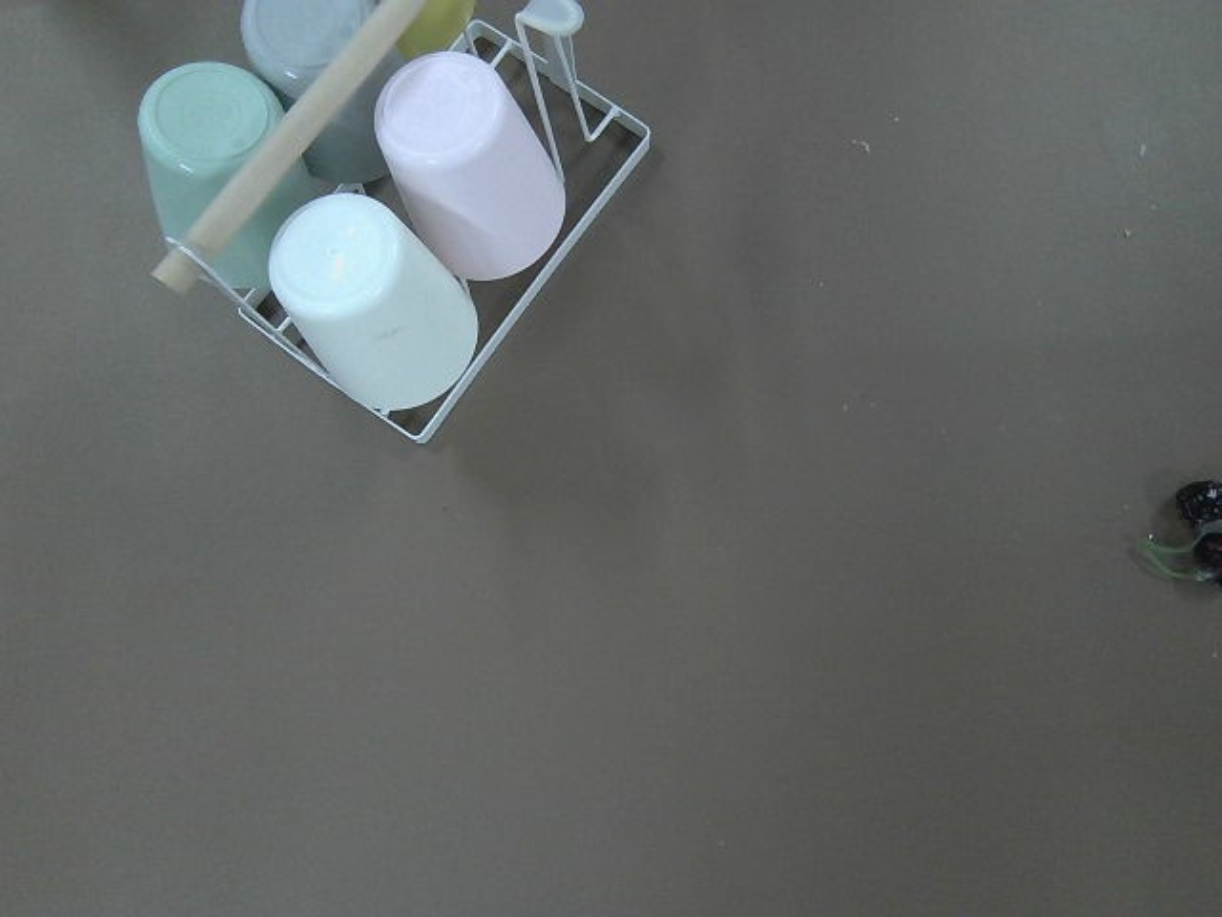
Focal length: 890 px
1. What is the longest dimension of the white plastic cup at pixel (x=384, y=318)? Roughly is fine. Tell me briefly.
Roughly 101 mm at its longest.
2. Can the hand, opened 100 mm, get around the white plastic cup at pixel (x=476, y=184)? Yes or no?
yes
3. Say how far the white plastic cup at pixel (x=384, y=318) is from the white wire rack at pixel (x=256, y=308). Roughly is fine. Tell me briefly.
Around 187 mm, point to point.
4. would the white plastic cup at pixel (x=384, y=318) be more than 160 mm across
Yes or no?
no
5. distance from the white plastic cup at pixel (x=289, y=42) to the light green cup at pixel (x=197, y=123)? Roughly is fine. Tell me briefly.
It comes to 52 mm.
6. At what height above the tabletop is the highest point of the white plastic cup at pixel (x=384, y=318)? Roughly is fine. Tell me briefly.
Its top is 158 mm up.
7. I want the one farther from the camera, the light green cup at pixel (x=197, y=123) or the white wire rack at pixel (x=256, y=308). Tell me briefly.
The white wire rack, by depth.
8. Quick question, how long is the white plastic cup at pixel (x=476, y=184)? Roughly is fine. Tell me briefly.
Maybe 101 mm.
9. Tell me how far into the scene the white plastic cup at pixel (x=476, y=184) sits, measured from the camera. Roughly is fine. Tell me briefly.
That's 372 mm.
